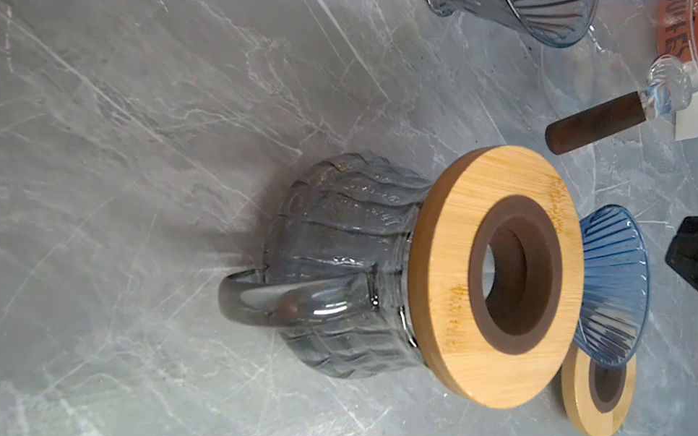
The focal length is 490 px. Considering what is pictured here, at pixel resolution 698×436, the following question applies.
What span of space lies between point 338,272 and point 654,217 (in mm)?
446

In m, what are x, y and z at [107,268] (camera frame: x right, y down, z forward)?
(-0.098, 0.019, 0.214)

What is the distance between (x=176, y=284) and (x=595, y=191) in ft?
1.196

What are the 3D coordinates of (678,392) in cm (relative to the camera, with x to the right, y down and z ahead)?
(37.4, 18.4, 51.4)

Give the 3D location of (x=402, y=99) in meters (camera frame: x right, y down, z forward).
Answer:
(0.035, -0.069, 0.300)

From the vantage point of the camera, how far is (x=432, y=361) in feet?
0.568

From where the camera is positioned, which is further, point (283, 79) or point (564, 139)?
point (564, 139)

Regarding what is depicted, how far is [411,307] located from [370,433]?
0.473ft

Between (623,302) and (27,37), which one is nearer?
(27,37)

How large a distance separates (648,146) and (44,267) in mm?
528

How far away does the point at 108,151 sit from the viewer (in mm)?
215

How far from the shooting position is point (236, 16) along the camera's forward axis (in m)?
0.244

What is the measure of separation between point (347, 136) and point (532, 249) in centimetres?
12.3

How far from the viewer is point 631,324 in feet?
1.032

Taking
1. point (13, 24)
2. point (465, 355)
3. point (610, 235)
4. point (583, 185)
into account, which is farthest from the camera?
point (583, 185)

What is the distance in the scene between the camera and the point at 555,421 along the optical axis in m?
0.385

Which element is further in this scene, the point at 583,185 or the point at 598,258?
the point at 583,185

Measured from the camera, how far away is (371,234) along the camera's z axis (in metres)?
0.193

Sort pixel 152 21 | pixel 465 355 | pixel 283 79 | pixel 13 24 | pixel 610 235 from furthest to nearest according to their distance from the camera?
pixel 610 235, pixel 283 79, pixel 152 21, pixel 13 24, pixel 465 355

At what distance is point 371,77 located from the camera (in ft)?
0.942

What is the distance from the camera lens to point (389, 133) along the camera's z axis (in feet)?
0.966

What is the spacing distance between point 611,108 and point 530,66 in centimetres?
8.5

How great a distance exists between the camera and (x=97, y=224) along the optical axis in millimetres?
213
